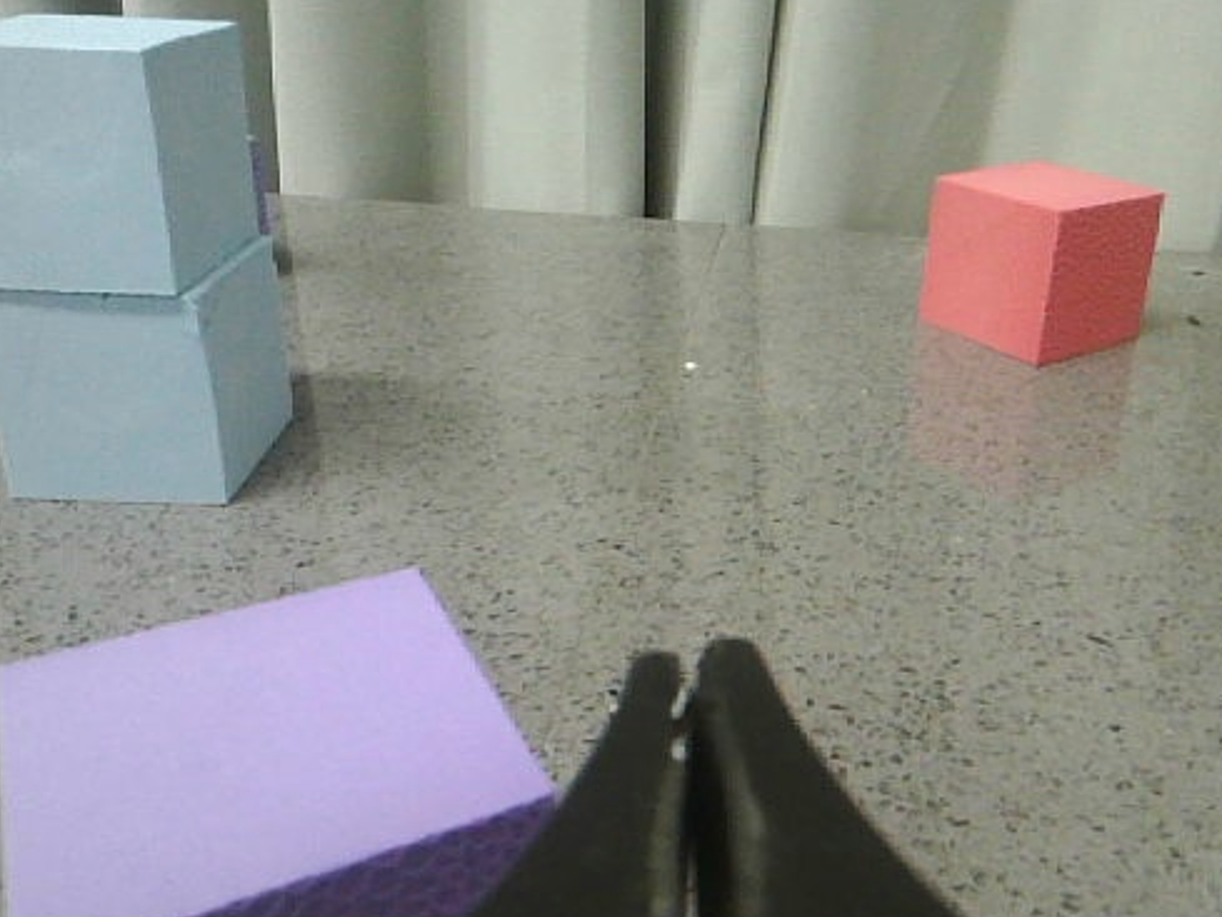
The red cube at [1040, 251] measures 83 mm across.
Measured from the camera, the purple cube at [258, 800] is 152 mm away.
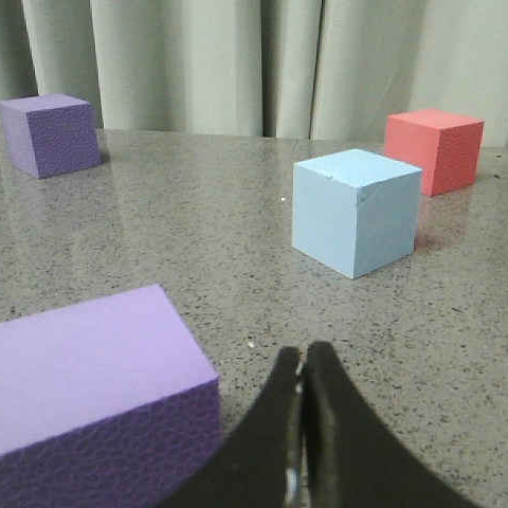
The purple cube at [50, 134] measures 78 mm across.
Measured from the camera, the red cube at [436, 140] is 437 mm away.
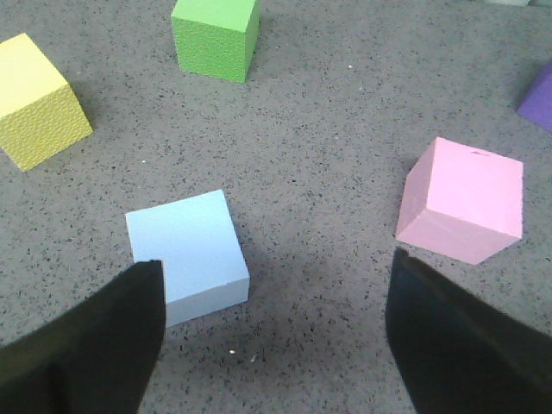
The pink cube at [462, 197] measures 84 mm across.
Measured from the camera, the pink cube at [462, 197] is 280 mm away.
